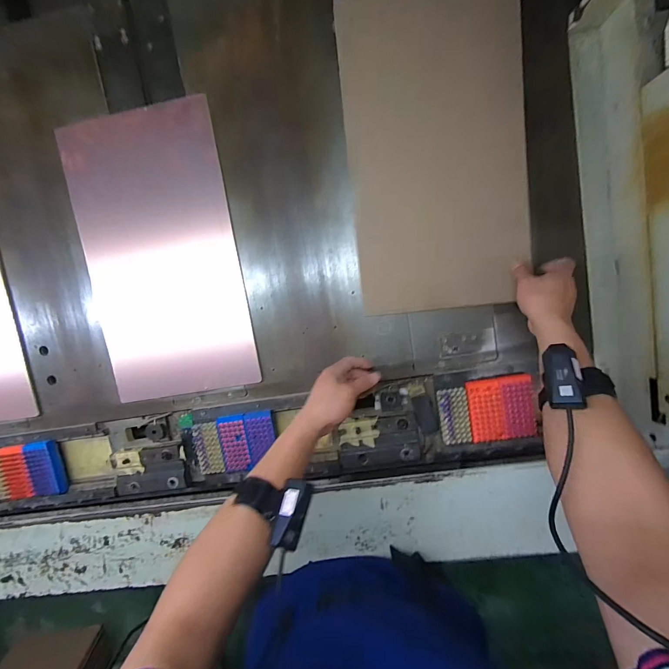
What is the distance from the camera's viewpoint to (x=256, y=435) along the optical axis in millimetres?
616

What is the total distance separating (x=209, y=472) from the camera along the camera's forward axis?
0.633 metres

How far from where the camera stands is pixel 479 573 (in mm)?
1476

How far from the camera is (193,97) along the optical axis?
0.559 meters

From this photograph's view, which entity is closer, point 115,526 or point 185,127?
point 185,127

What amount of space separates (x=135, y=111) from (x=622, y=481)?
0.841 metres

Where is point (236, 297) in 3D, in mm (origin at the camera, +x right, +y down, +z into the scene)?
(-180, -69, 597)

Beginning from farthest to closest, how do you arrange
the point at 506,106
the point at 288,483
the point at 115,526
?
the point at 115,526 → the point at 506,106 → the point at 288,483

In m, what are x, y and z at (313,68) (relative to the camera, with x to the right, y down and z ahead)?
(-0.035, -0.446, 0.541)

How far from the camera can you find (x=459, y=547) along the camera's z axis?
574mm

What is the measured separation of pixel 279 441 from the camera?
42.7 centimetres

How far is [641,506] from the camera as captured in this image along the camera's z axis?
29.0 centimetres

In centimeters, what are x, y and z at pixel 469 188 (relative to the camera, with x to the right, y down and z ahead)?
(23.0, -24.9, 55.2)

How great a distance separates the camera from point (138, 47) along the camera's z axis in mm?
557

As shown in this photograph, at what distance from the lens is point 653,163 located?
46.5 centimetres

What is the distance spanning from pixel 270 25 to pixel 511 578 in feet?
6.581

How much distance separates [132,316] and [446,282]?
59.6 centimetres

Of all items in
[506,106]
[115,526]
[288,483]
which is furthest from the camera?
[115,526]

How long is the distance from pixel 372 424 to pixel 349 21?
69.1 centimetres

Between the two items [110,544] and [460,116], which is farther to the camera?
[110,544]

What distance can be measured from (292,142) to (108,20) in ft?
1.247

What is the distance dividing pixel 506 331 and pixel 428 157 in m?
0.333
